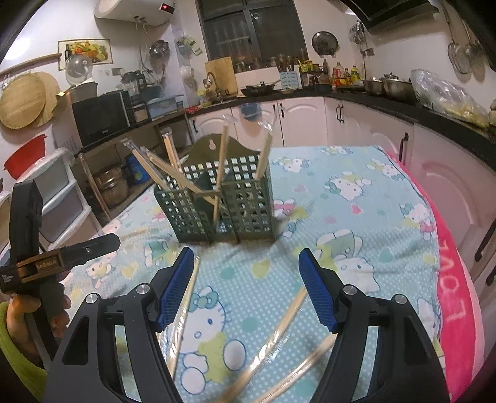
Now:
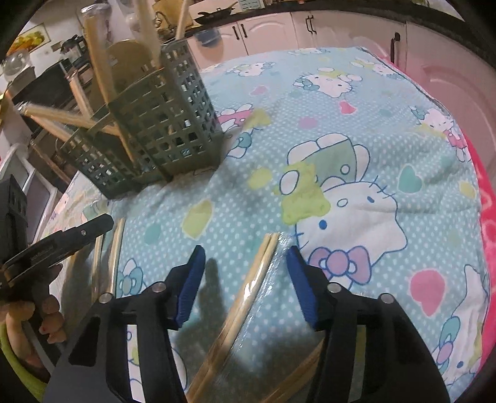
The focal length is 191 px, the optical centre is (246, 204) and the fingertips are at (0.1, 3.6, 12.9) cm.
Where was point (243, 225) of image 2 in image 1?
[290, 275]
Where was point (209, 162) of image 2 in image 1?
[269, 236]
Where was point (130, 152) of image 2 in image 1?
[217, 217]
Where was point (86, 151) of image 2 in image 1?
[182, 205]
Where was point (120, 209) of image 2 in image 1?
[196, 252]
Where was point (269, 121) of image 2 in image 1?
[306, 215]
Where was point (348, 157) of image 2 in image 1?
[350, 243]
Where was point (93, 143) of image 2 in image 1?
[192, 203]
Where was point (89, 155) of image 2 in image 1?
[182, 208]
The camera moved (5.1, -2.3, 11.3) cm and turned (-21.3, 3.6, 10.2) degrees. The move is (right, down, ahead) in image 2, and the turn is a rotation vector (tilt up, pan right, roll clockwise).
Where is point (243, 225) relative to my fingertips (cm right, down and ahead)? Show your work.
Same point in image 1: (290, 275)
Lens distortion: too large to triangulate
Estimated depth: about 13.6 cm
Right of the camera = (x - centre x) * depth / focal length = (243 - 246) * 13.6 / 191 = -0.2 cm
Down from the camera = (y - centre y) * depth / focal length = (225 - 204) * 13.6 / 191 = 1.5 cm
From the fingertips = (right, down, depth) - fingertips = (-0.2, 1.5, 13.6) - (0.1, 3.6, 12.9) = (-0.3, -2.1, 0.7) cm
Between the fingers? no
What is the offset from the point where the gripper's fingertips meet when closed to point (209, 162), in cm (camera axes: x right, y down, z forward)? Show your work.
Same point in image 1: (269, 236)
Lens distortion: small
Corrected for the turn = (269, 236) rotated by (21.3, -3.6, -10.2) degrees = (256, 161)
Shift in x = 256 - 209 = 47 px
Pixels from centre = 256 - 246 = 10 px
Depth = (focal length * move right - pixels from centre * move ahead) / shift = (191 * 5.1 - 10 * 11.3) / 47 = (974.1 - 113) / 47 = 861.1 / 47 = 18.3 cm
Right of the camera = (x - centre x) * depth / focal length = (209 - 246) * 18.3 / 191 = -3.5 cm
Down from the camera = (y - centre y) * depth / focal length = (162 - 204) * 18.3 / 191 = -4.0 cm
From the fingertips = (right, down, depth) - fingertips = (-3.5, -4.0, 18.3) - (0.1, 3.6, 12.9) = (-3.6, -7.6, 5.4) cm
Between the fingers? no
